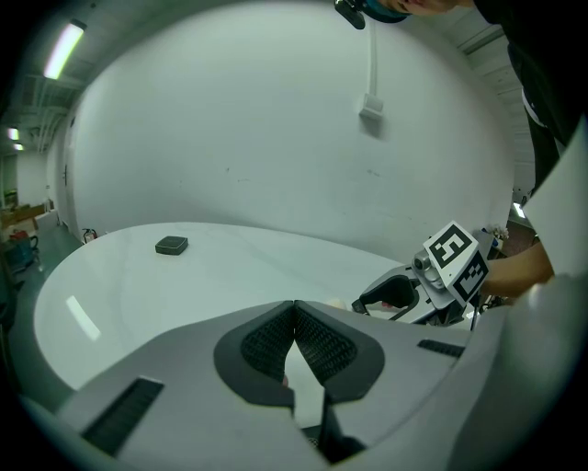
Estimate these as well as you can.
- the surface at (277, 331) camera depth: 3 in.
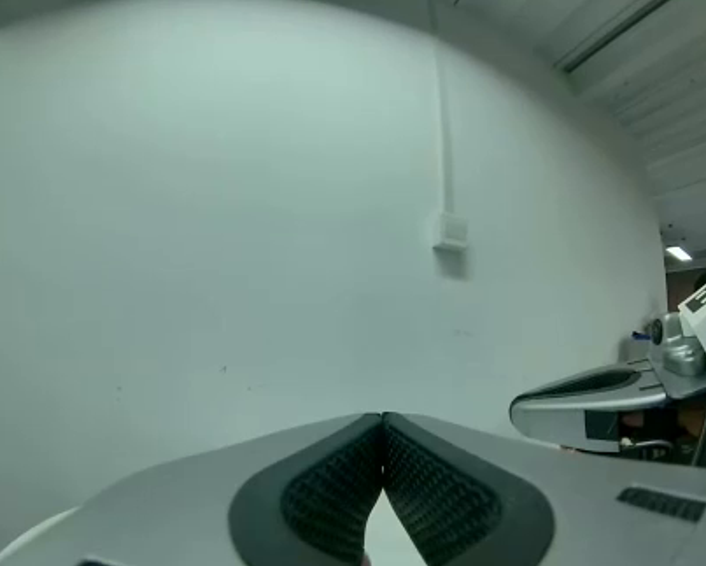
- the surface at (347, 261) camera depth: 25 in.
